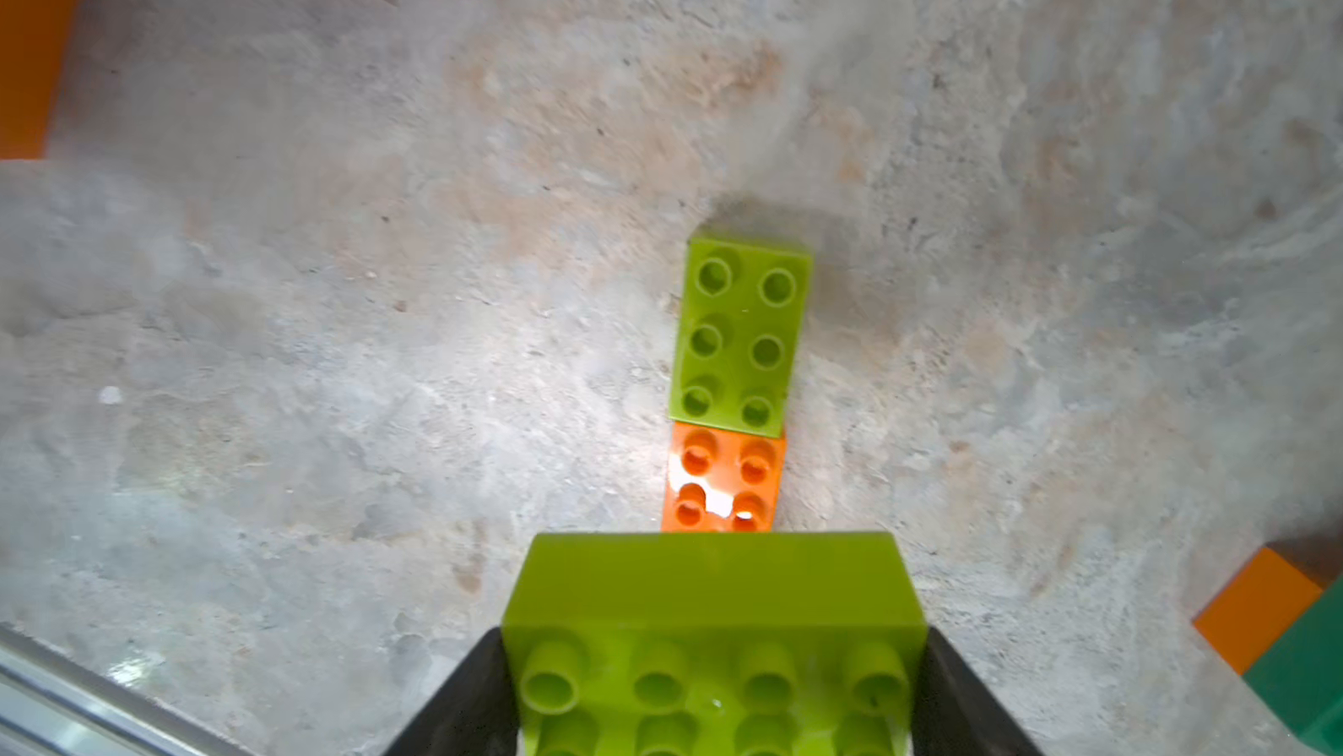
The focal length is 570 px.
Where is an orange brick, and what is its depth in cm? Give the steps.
Location: (722, 479)
Edges: (667, 476), (778, 490)
Apparent span = √((778 − 667)² + (490 − 476)²) = 112 px
Actual span ≈ 3.2 cm
Distance = focal length × actual span / apparent span = 570 × 3.2 / 112 = 16.3 cm
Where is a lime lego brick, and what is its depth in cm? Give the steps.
Location: (745, 285)
Edges: (721, 428), (752, 242)
Apparent span = √((752 − 721)² + (428 − 242)²) = 189 px
Actual span ≈ 4.9 cm
Distance = focal length × actual span / apparent span = 570 × 4.9 / 189 = 14.8 cm
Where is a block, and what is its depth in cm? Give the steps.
Location: (695, 651)
Edges: (508, 659), (920, 659)
Apparent span = 920 − 508 = 412 px
Actual span ≈ 6.2 cm
Distance = focal length × actual span / apparent span = 570 × 6.2 / 412 = 8.6 cm
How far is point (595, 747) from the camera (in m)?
0.09
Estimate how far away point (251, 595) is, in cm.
21.9
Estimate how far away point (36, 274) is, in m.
0.19
